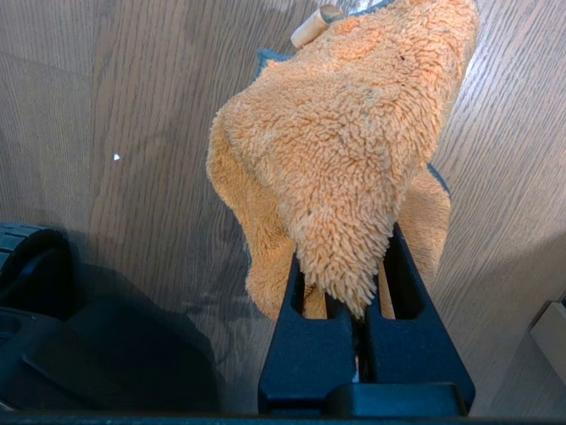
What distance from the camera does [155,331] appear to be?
530 millimetres

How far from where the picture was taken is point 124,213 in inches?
19.28

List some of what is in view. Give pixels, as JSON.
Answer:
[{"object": "orange fuzzy cloth", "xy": [342, 136]}]

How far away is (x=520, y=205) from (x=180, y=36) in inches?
15.82

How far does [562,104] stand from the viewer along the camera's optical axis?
352 mm

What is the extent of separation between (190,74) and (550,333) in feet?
1.69

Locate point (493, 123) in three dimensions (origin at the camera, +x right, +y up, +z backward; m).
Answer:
(0.214, 0.091, -0.370)

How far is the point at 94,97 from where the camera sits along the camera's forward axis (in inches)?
16.85

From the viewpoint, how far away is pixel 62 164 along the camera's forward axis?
18.64 inches

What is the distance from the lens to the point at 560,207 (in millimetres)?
398

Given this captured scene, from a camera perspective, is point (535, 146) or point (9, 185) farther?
point (9, 185)

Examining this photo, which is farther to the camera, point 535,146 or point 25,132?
point 25,132

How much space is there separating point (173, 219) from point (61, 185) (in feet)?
0.47

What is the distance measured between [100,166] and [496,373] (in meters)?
0.59

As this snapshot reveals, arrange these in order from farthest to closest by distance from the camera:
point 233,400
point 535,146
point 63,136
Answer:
point 233,400
point 63,136
point 535,146

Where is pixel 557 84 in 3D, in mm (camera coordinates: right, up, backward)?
(267, 124, -346)

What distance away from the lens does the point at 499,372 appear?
20.10 inches

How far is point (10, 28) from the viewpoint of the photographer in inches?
16.20
